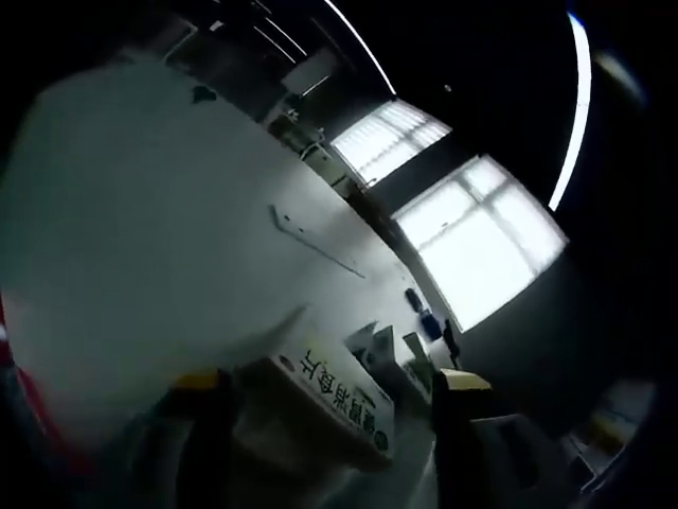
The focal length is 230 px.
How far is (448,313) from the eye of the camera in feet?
7.014

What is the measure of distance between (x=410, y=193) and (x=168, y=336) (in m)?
3.108

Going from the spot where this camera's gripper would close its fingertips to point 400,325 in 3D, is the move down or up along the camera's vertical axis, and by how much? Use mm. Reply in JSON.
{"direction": "down", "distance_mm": 113}

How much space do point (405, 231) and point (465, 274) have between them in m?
0.953

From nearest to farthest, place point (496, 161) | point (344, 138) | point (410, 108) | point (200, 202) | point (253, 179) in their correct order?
point (200, 202), point (253, 179), point (496, 161), point (410, 108), point (344, 138)

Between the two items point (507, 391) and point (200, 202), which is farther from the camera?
point (507, 391)

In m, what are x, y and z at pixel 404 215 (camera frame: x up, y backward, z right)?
(0.714, -2.835, 0.902)

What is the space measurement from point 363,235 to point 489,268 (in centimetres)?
186.7

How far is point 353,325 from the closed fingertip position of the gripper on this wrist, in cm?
24.5

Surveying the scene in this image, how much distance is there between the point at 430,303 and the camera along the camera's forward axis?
2.276m

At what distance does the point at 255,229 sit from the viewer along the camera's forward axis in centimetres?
28.4

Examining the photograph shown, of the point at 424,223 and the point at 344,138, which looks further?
the point at 344,138

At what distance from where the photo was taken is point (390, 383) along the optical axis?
0.242 meters

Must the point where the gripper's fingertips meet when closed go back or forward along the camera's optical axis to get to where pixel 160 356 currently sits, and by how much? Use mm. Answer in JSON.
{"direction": "back", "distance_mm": 26}

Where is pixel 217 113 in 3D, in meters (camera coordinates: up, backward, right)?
(0.389, -0.402, -0.297)

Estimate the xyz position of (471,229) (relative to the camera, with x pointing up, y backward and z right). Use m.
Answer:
(0.469, -2.261, 1.592)

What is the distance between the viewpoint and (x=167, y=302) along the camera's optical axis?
12.5 cm

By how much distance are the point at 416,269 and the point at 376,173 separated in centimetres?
177.4

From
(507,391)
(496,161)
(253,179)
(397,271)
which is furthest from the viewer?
(496,161)

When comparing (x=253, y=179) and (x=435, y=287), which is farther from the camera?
(x=435, y=287)

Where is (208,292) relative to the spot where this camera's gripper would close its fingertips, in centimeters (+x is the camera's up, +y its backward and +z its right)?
(3.2, -4.0, -10.4)

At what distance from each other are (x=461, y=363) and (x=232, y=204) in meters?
2.387

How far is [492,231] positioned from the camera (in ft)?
6.918

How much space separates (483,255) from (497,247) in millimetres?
198

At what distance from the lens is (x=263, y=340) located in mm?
186

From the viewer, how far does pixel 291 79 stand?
3.755m

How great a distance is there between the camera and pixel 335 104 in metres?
4.182
